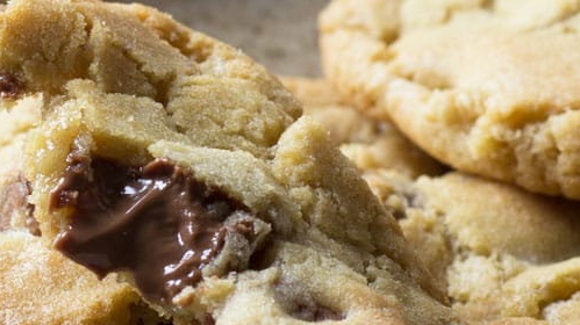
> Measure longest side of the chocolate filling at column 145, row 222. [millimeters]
23mm
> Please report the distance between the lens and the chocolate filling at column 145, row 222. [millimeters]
271mm
